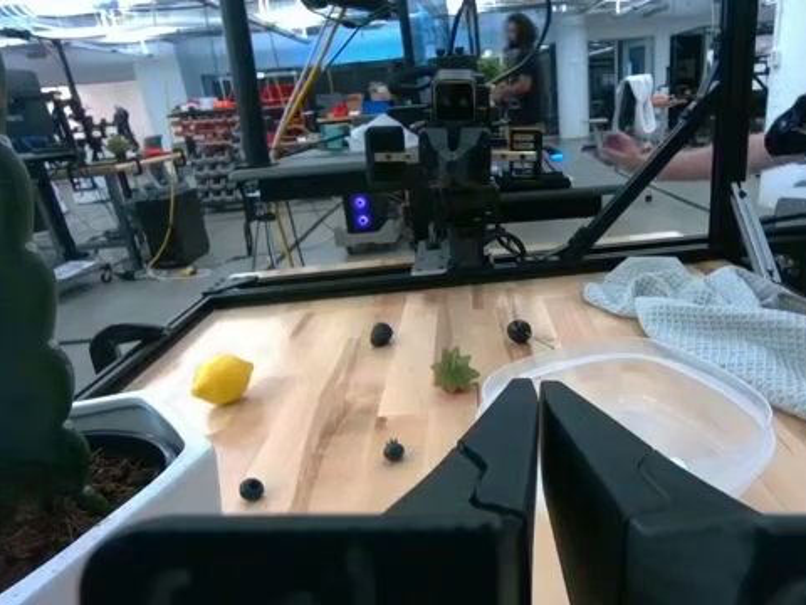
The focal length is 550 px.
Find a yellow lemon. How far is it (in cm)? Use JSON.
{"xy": [222, 378], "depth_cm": 60.4}
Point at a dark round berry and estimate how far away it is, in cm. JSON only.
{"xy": [252, 489], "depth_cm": 47.7}
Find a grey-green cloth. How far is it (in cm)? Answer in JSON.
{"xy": [722, 316], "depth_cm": 58.7}
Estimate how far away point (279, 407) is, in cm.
63.1
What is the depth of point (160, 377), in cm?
73.2
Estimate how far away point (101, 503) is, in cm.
21.3
